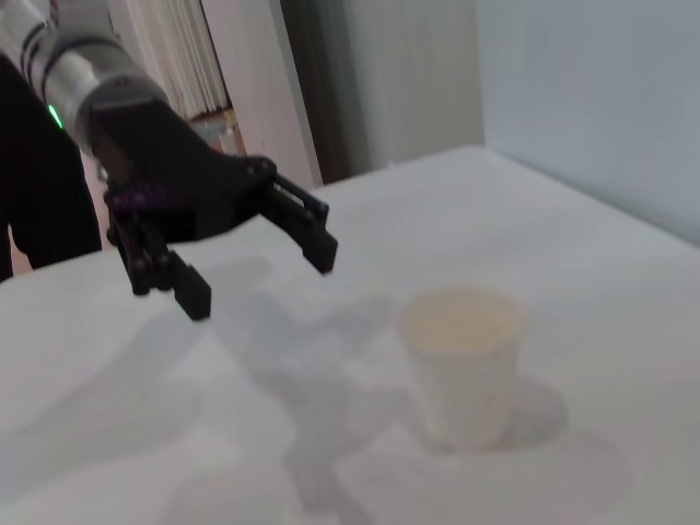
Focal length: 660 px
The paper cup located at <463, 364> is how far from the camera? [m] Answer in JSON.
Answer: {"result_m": 0.363}
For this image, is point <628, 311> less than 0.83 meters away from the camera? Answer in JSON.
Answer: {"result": true}
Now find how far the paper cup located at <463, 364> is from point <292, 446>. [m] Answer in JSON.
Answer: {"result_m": 0.134}
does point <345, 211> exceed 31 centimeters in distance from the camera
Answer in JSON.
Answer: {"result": true}
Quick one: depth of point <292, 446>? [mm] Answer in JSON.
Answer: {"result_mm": 427}
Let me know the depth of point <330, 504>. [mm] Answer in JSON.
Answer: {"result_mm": 382}
